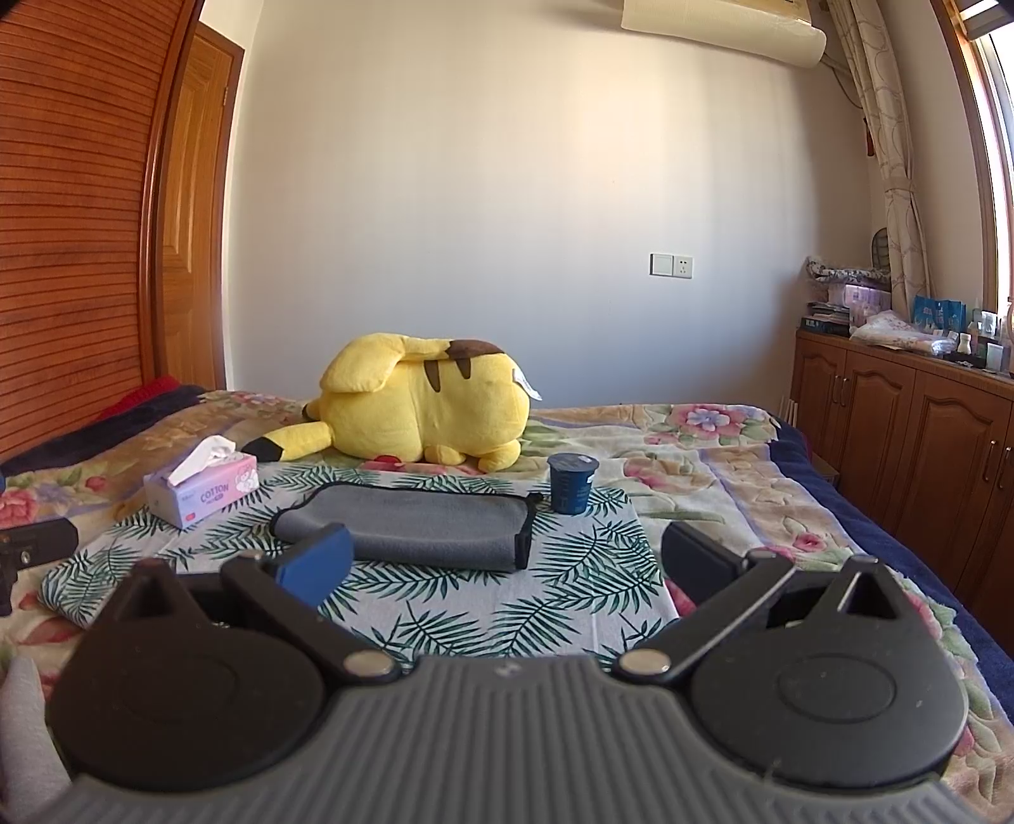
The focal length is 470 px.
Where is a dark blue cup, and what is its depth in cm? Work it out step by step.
Pixel: (572, 483)
Edges: (573, 453), (573, 515)
Size in the image = 515 - 453 = 62 px
Physical size: about 8.2 cm
Depth = focal length * physical size / size in the image = 470 * 8.2 / 62 = 62.2 cm
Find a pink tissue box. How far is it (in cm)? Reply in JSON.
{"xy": [203, 490], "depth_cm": 50.5}
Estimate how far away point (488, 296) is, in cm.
177.5
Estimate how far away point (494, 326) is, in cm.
180.5
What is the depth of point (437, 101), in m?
1.577
